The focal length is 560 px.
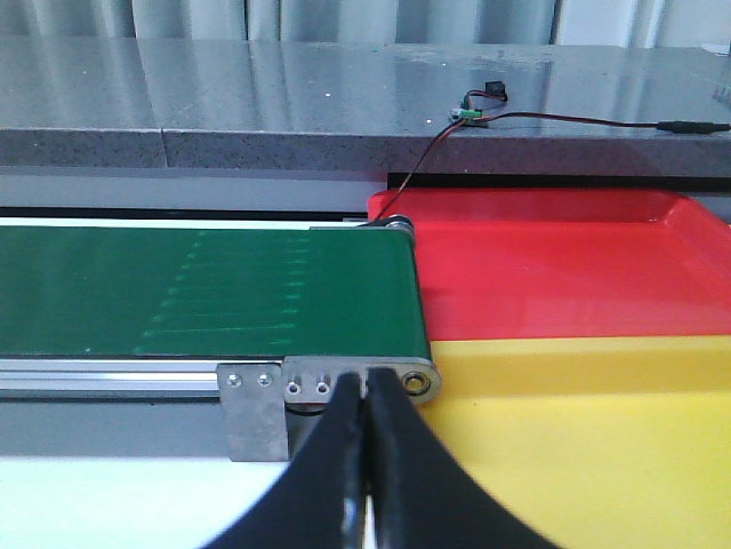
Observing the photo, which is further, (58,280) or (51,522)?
(58,280)

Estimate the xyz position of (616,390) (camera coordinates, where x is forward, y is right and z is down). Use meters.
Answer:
(0.362, 0.162, 0.082)

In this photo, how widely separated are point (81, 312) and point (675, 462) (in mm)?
344

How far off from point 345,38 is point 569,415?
972 mm

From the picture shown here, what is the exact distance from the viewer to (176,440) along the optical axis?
0.33 m

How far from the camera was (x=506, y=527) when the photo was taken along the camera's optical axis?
0.06 meters

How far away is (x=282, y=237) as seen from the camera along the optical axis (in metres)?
0.41

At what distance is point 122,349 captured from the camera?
294mm

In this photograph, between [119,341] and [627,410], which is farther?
[627,410]

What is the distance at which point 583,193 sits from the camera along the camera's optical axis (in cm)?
58.0

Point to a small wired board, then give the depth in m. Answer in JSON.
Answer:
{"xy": [474, 111], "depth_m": 0.568}

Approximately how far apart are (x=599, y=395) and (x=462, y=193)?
27.1 centimetres

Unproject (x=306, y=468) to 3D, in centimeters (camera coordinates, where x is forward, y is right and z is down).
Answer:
(7.8, -0.8, 2.9)

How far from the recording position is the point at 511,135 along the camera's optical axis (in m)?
0.55

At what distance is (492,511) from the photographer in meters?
0.07

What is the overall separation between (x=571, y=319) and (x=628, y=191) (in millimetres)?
212

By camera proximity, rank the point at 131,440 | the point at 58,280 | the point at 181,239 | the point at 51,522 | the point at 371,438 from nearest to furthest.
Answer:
the point at 371,438, the point at 51,522, the point at 131,440, the point at 58,280, the point at 181,239

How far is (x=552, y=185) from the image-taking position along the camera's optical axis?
58.8cm

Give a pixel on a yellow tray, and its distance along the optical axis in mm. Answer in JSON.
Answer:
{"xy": [594, 435], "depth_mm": 333}

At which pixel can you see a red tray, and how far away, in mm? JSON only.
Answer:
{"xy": [548, 276], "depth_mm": 499}
